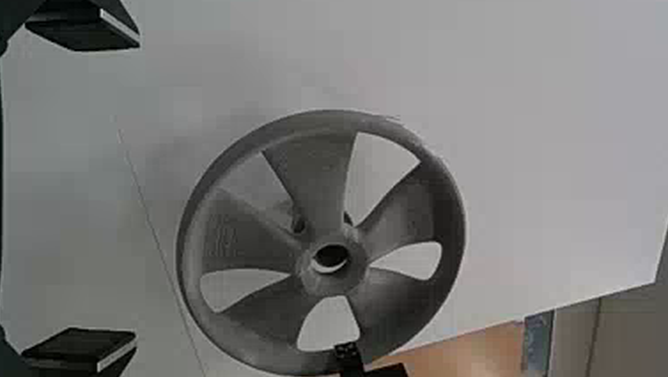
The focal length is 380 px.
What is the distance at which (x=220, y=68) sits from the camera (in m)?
0.411

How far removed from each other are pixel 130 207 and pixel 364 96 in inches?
12.09

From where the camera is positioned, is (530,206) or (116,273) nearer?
(116,273)

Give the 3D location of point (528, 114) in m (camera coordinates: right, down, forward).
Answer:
(0.261, -0.100, 0.519)

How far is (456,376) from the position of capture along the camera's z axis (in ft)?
4.239

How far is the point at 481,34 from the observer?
464 mm

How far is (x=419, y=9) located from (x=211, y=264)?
35.8cm

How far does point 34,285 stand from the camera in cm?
44.9

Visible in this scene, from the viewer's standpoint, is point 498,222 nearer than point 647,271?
Yes

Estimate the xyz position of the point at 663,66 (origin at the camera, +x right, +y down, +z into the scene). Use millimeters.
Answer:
(457, -170, 542)

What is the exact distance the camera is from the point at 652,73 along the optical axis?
21.37 inches

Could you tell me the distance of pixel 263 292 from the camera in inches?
15.88

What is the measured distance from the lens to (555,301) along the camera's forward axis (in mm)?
669

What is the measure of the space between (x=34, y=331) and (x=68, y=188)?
0.206 metres

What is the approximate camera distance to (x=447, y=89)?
48.0 centimetres

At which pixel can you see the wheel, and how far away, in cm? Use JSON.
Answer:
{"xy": [314, 177], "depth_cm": 34.3}

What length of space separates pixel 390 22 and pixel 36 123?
1.309ft

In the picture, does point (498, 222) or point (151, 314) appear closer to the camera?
point (151, 314)
